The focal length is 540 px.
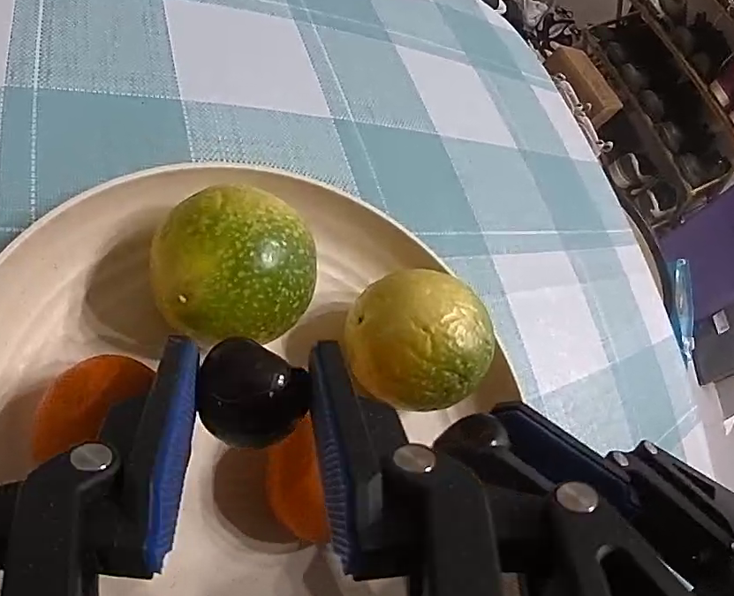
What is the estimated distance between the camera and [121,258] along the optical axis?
0.167 metres

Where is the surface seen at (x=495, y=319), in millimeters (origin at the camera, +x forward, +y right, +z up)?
(284, 68, -12)

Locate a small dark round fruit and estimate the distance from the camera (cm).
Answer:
(253, 404), 11.7 cm

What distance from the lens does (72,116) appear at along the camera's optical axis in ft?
0.615

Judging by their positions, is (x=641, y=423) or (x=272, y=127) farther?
(x=641, y=423)

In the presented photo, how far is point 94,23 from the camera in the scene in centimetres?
21.1

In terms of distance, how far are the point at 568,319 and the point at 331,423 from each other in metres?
0.266

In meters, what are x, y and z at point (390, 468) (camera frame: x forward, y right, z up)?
(0.083, 0.005, -0.027)

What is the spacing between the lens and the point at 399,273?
191 millimetres

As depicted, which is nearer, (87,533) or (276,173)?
(87,533)

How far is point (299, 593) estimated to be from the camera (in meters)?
0.165

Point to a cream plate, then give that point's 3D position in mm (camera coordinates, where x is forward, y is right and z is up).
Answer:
(3,367), at (131, -103, -24)

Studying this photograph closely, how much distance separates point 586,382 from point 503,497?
0.254 m

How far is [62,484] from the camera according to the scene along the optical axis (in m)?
0.068

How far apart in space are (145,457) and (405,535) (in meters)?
0.041

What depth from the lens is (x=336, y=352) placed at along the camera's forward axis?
11.8 centimetres

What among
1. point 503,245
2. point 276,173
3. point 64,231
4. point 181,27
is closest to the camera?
point 64,231

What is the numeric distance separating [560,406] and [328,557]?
16.6 centimetres

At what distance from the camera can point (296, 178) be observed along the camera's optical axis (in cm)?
19.9
